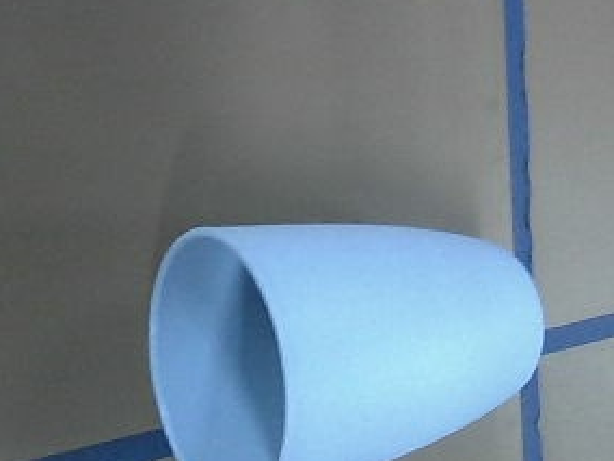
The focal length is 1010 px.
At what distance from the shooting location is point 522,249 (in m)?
0.380

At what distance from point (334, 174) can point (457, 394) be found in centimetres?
9.0

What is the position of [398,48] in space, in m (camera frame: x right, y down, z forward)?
(0.031, -0.061, 0.350)

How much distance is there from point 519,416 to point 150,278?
0.160 metres

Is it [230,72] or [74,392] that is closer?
[74,392]

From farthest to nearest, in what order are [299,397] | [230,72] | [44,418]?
[230,72] → [44,418] → [299,397]

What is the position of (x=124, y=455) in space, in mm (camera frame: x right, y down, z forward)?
(-56, 69, 307)

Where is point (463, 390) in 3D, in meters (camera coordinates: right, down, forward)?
(0.045, 0.046, 0.288)

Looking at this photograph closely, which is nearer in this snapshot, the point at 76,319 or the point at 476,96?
the point at 76,319

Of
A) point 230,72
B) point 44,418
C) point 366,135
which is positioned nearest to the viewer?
point 44,418

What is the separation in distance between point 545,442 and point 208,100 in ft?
0.624

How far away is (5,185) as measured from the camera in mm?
287

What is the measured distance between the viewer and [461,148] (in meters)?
0.364

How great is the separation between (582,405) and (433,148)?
4.97 inches

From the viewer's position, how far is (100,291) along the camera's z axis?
30.2 cm

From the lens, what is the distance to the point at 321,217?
0.338 m

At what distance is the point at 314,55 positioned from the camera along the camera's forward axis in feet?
1.094

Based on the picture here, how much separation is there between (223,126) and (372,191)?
0.059 meters

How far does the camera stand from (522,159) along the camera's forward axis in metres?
0.378

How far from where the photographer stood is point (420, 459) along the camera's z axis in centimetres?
36.2

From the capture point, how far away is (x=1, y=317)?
288mm

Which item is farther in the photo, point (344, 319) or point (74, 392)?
point (74, 392)

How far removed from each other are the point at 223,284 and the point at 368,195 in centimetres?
7.1
